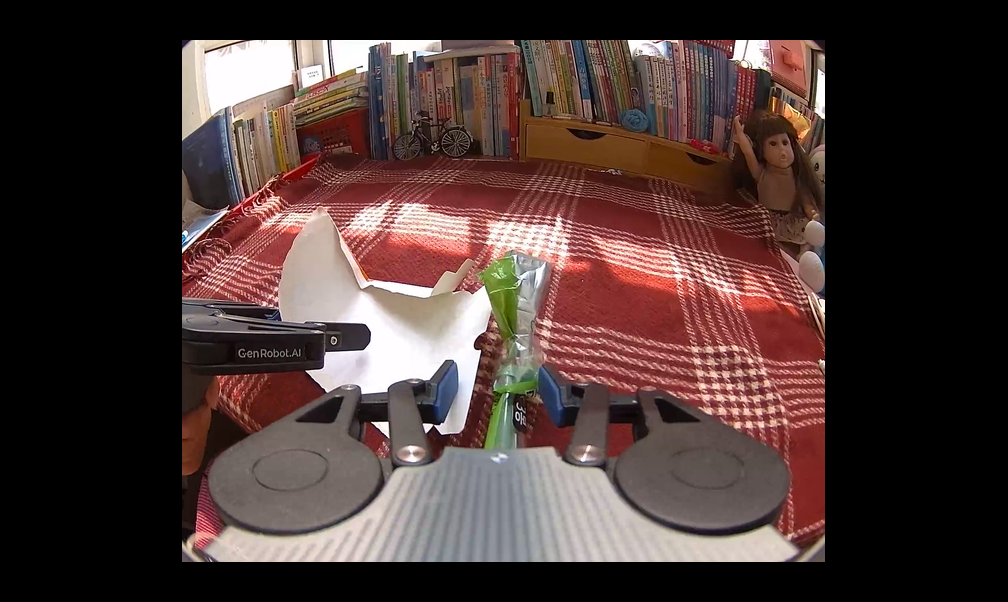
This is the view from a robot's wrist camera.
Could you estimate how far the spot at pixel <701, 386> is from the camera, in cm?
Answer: 17.6
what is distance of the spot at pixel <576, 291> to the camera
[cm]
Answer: 25.3
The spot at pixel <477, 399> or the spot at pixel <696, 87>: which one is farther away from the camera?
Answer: spot at pixel <696, 87>
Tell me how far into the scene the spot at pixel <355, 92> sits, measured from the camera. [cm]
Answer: 50.6
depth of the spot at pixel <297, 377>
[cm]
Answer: 18.5
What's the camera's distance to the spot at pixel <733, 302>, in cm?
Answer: 24.1
